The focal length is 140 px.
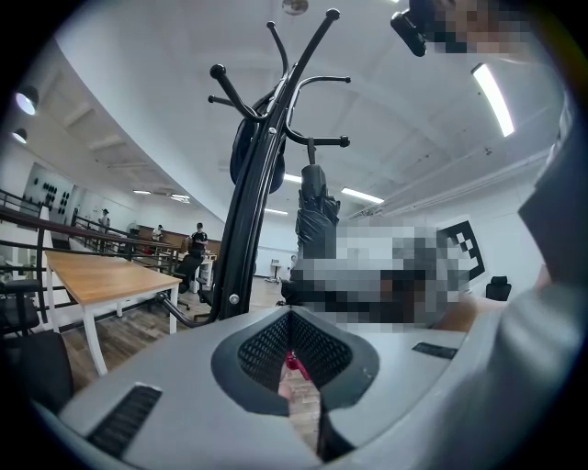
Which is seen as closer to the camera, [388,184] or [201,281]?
[201,281]

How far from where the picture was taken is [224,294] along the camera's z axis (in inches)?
6.12

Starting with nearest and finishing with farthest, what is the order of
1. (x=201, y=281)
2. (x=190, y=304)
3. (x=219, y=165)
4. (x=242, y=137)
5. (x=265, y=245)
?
(x=242, y=137) → (x=201, y=281) → (x=190, y=304) → (x=219, y=165) → (x=265, y=245)

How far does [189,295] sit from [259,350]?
11.884 feet

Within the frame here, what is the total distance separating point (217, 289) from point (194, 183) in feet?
11.497

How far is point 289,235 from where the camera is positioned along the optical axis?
5184 millimetres

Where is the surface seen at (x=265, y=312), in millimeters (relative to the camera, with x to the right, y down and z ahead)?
(-21, 56, 91)

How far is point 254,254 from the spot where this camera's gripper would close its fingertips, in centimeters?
9.8

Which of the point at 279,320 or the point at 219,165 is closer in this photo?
the point at 279,320

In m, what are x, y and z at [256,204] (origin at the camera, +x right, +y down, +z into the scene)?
(-0.051, -0.042, 0.182)

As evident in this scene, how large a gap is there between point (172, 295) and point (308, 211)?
5.291 feet

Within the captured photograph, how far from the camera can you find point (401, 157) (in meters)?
2.498

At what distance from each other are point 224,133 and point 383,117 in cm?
311.6

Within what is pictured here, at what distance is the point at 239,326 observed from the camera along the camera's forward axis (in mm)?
70

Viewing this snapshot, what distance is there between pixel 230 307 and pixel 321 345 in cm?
12.4

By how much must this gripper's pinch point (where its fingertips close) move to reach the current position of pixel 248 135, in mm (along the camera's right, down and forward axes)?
(-88, -228, 96)

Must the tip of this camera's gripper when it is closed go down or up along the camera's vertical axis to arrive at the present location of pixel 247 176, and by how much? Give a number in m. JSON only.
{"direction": "up", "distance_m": 0.139}

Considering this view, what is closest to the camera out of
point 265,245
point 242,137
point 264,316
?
point 264,316

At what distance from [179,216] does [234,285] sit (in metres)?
5.824

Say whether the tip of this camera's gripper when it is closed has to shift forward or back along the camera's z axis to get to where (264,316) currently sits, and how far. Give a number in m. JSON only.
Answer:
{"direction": "back", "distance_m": 0.025}

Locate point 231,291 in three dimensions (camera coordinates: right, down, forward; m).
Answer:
(-0.076, 0.069, 0.154)

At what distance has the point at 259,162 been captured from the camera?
18.8 centimetres

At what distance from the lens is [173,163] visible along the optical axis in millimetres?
1896

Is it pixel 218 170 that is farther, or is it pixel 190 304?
pixel 218 170

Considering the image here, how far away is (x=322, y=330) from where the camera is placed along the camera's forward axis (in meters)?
0.071

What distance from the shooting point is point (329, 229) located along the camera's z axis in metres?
0.156

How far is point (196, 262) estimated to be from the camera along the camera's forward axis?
7.039 feet
